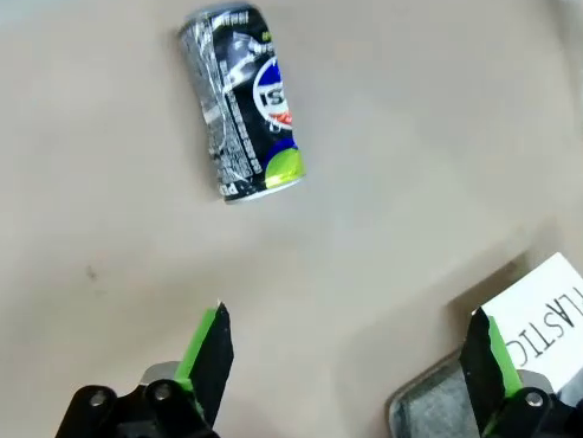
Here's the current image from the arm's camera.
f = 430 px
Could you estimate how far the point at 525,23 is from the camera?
The point at 525,23 sits about 0.372 meters away.
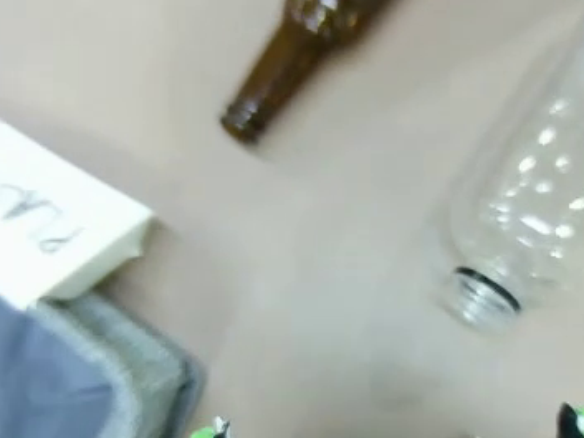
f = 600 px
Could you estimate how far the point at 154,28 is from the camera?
The point at 154,28 sits about 0.380 meters away.
